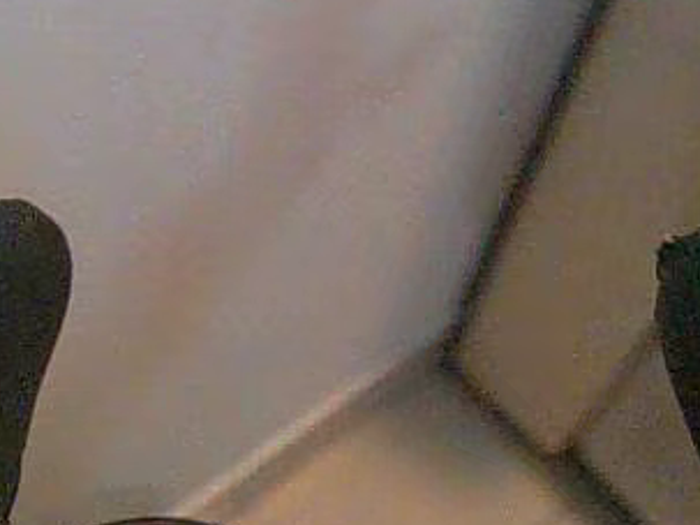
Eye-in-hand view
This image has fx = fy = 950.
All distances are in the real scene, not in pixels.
How far would I have to move to get from the spot at x=12, y=95 to the spot at x=179, y=179 in a straight line?
About 12 centimeters, straight-line.
Of the two, the spot at x=206, y=28 and the spot at x=179, y=179, which one is farther back?
The more distant is the spot at x=179, y=179.
Figure out whether the spot at x=315, y=63 or the spot at x=488, y=429 is nearer the camera.
The spot at x=315, y=63.
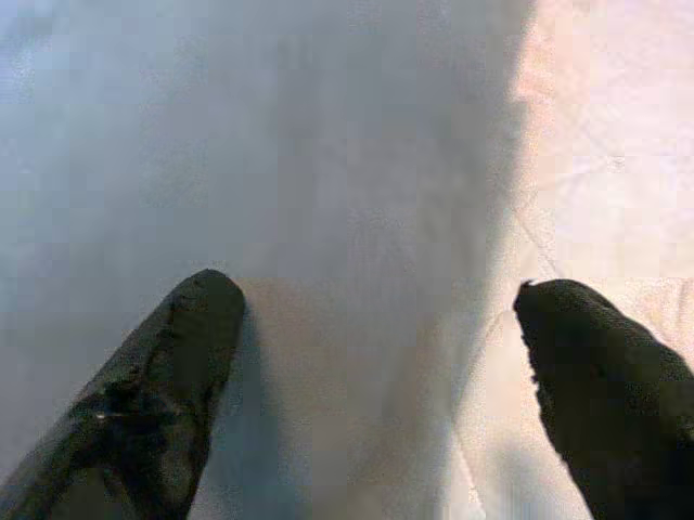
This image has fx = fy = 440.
How far would I have to move to get from the spot at x=294, y=407 to the spot at x=330, y=301 in a straight line?
About 3 centimeters, straight-line.
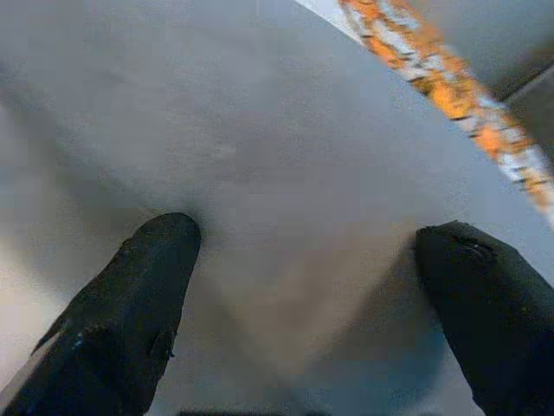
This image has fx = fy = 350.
How far would I have to move to get from the spot at x=144, y=231 to the spot at x=409, y=383 in a straight line?
About 8 centimeters, straight-line.
